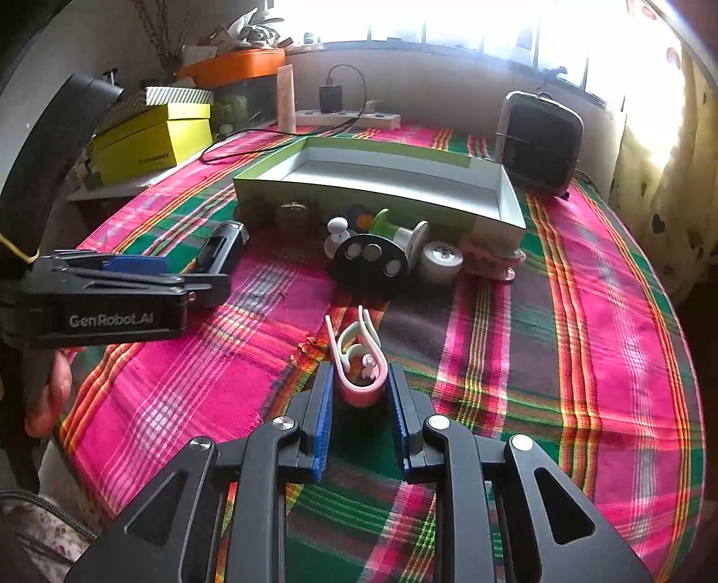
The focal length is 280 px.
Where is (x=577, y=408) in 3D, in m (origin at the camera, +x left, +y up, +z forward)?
(-0.123, -0.060, 0.108)

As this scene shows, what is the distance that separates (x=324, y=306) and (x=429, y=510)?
121 mm

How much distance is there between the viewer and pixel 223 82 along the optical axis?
1.433 feet

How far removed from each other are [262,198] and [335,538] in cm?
24.8

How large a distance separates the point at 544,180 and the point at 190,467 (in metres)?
0.423

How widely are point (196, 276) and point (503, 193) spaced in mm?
271

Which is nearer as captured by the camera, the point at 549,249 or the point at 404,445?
the point at 404,445

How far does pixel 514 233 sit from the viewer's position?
16.3cm

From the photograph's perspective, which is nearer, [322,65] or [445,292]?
[445,292]

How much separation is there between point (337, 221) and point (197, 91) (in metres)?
0.547

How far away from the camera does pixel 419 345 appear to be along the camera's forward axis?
0.467 ft

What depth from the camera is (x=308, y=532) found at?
0.079 m

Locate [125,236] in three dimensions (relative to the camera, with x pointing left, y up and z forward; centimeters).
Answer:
(26.9, 7.6, 23.1)

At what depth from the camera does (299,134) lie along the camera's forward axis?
1.435 ft

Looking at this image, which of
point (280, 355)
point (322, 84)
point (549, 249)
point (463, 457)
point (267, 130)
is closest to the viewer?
point (463, 457)

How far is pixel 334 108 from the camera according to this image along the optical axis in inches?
19.69

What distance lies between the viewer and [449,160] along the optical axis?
0.888ft

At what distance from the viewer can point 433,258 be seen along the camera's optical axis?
0.534 feet

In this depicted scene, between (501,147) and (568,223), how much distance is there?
0.136m

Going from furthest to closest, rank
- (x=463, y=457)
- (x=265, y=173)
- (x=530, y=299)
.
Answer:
1. (x=265, y=173)
2. (x=530, y=299)
3. (x=463, y=457)

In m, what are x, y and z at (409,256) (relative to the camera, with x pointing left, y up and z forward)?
(-0.032, 0.027, 0.166)

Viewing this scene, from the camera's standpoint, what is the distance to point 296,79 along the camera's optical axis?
22.20 inches

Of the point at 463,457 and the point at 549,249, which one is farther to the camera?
the point at 549,249
